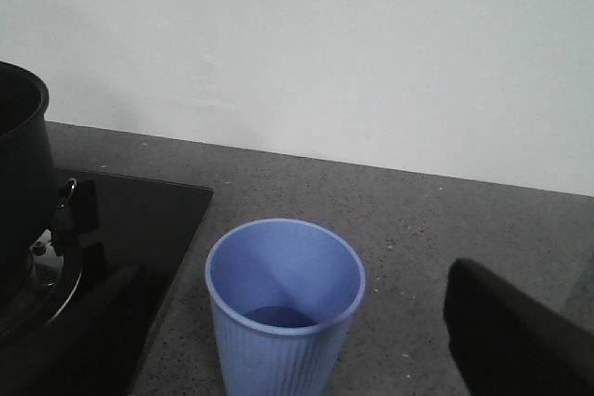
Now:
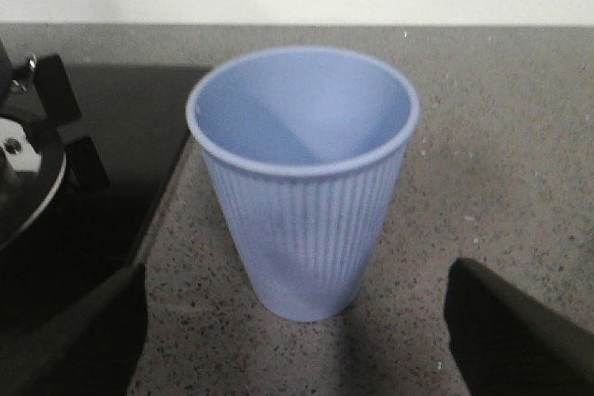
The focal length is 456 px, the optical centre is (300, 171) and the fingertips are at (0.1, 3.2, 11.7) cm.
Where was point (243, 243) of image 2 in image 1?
[229, 370]
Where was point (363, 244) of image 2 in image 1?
[319, 380]
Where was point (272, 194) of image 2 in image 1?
[258, 343]
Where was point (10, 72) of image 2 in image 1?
[57, 196]
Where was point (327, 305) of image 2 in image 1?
out of view
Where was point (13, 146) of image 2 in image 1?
[40, 248]
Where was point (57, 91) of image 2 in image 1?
[86, 207]
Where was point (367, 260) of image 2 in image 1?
[321, 387]
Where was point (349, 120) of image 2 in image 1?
[318, 276]
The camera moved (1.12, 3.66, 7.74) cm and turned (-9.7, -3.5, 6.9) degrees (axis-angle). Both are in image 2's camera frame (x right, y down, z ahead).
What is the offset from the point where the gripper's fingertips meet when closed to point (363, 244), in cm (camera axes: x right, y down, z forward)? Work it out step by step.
In image 1: (319, 380)
Lens distortion: small
With the camera's turn undone = (319, 380) rotated by (9.7, 3.5, -6.9) degrees = (364, 288)
Shift in y = 288 - 244 = 44 px
Pixels from centre = 288 - 171 = 117 px
Depth = (focal length * move down - pixels from centre * move ahead) / shift = (456 * 3.66 - 117 * 7.74) / 44 = (1668.96 - 905.58) / 44 = 763.38 / 44 = 17.3 cm
Right of the camera = (x - centre x) * depth / focal length = (363 - 300) * 17.3 / 456 = 2.4 cm
Down from the camera = (y - centre y) * depth / focal length = (244 - 171) * 17.3 / 456 = 2.8 cm
From the fingertips = (right, down, depth) - fingertips = (2.4, 2.8, 17.3) - (0.1, 3.2, 11.7) = (2.3, -0.4, 5.6) cm
Between the fingers? no
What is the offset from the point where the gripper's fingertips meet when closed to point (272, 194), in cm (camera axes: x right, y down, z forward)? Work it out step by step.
In image 1: (258, 343)
Lens distortion: small
With the camera's turn undone = (258, 343) rotated by (9.7, 3.5, -6.9) degrees = (303, 261)
Shift in y = 261 - 194 = 67 px
Pixels from centre = 261 - 171 = 90 px
Depth = (focal length * move down - pixels from centre * move ahead) / shift = (456 * 3.66 - 90 * 7.74) / 67 = (1668.96 - 696.6) / 67 = 972.36 / 67 = 14.5 cm
Right of the camera = (x - centre x) * depth / focal length = (272 - 300) * 14.5 / 456 = -0.9 cm
Down from the camera = (y - centre y) * depth / focal length = (194 - 171) * 14.5 / 456 = 0.7 cm
From the fingertips = (right, down, depth) - fingertips = (-0.9, 0.7, 14.5) - (0.1, 3.2, 11.7) = (-1.0, -2.5, 2.8) cm
Between the fingers? no
